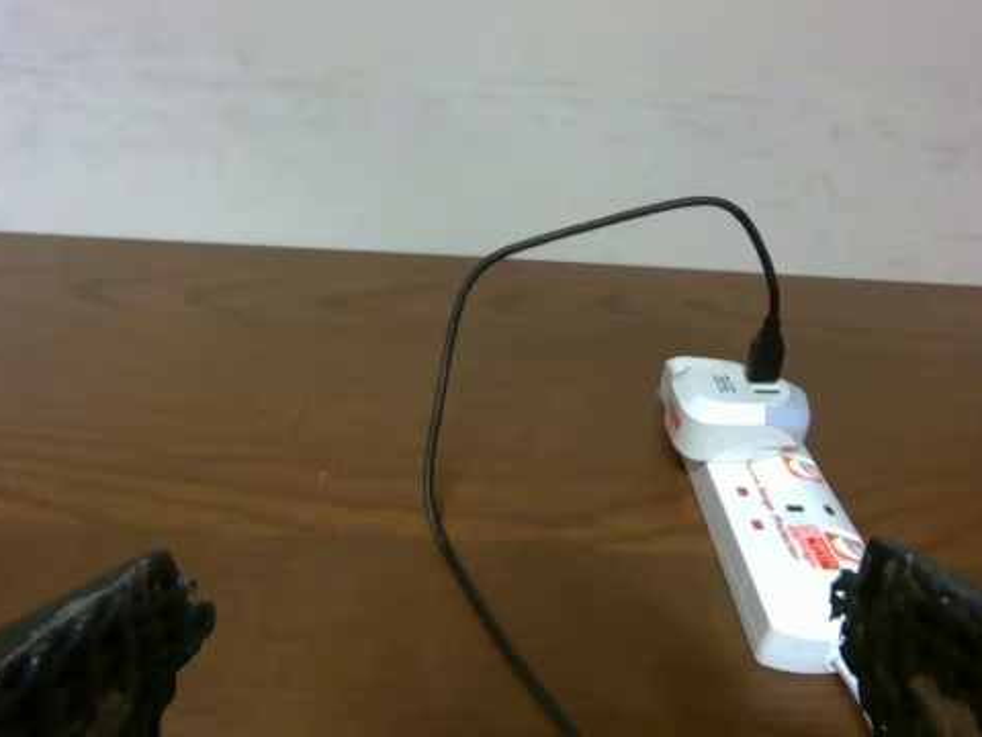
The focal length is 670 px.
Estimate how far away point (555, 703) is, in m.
0.25
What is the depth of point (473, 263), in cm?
59.4
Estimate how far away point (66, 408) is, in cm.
38.6
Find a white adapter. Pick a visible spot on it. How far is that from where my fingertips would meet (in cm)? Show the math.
Where the fingertips would meet: pixel (503, 609), depth ≈ 9.5 cm
White adapter: pixel (786, 539), depth ≈ 29.4 cm
Forward = object depth - fingertip depth = 29.4 - 9.5 = 19.9 cm
Right of the fingertips ≈ 12.5 cm
Down from the fingertips ≈ 4.3 cm
Total distance = √(forward² + right² + down²) = √(19.9² + 12.5² + 4.3²) = 23.9 cm
